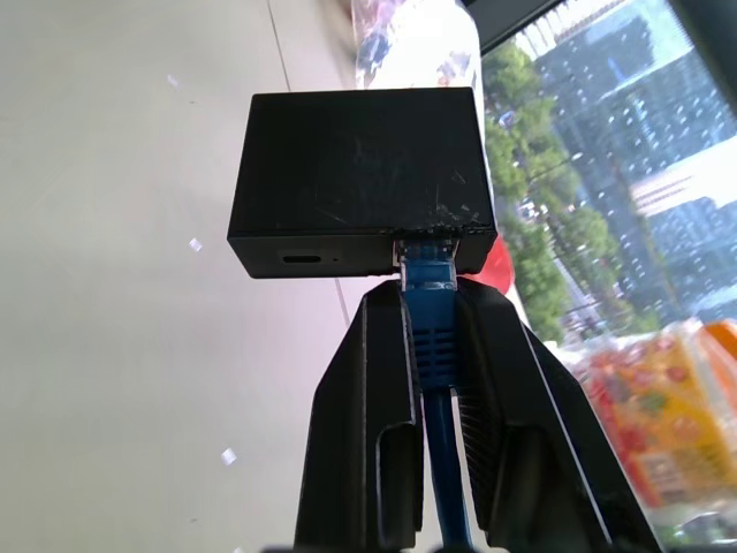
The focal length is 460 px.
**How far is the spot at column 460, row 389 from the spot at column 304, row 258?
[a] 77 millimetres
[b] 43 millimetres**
[b]

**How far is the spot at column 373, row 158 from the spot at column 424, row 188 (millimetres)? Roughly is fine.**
14 millimetres

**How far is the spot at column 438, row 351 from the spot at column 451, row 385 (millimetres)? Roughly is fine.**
6 millimetres

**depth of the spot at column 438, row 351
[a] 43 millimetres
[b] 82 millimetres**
[b]

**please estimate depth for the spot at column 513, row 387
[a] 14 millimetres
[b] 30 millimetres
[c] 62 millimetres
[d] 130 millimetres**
[c]

